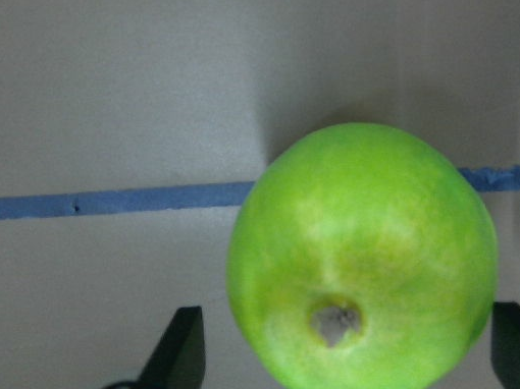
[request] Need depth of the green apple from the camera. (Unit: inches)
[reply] 4.7 inches
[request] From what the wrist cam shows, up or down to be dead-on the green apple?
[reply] up
